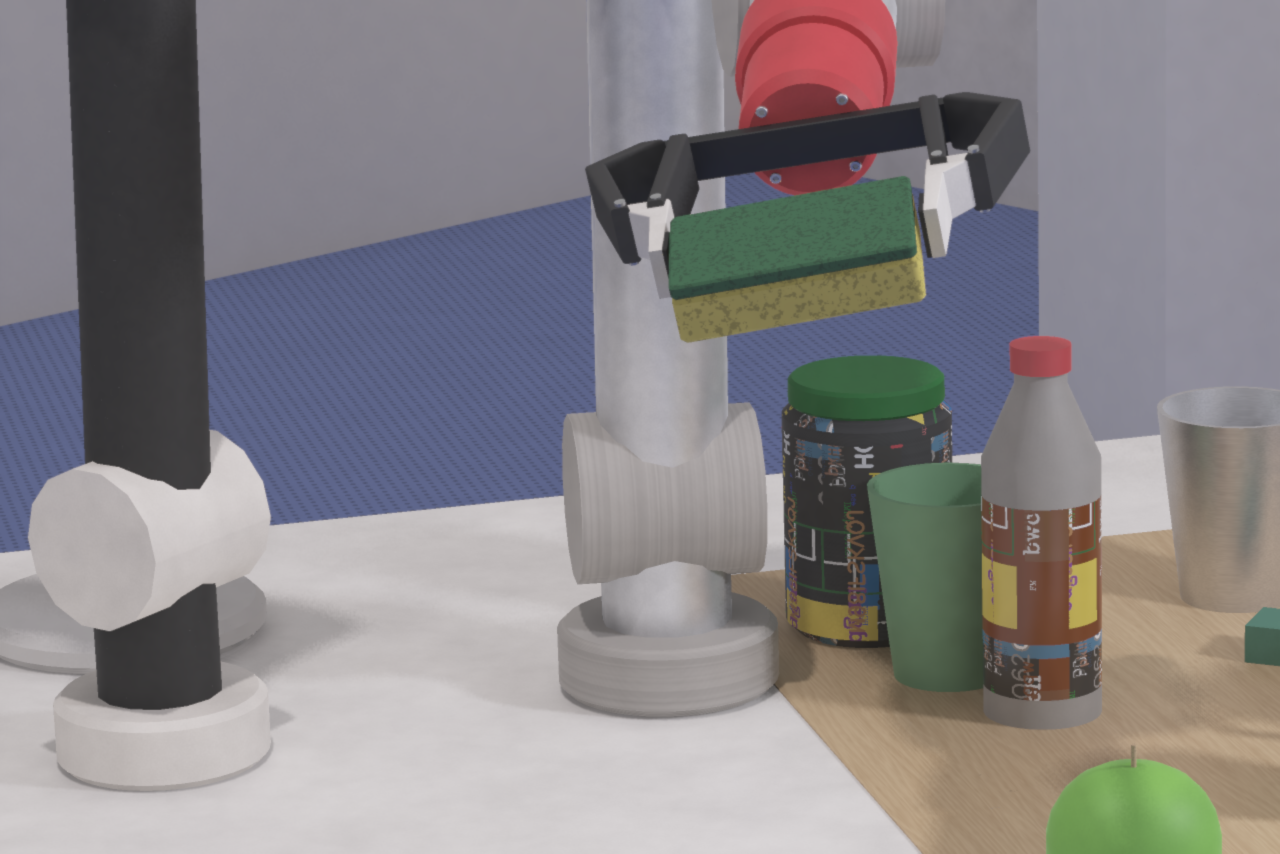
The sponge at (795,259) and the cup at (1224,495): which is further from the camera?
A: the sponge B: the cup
B
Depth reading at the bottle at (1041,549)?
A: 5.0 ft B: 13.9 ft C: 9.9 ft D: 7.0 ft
D
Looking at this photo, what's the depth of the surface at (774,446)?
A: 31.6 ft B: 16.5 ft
B
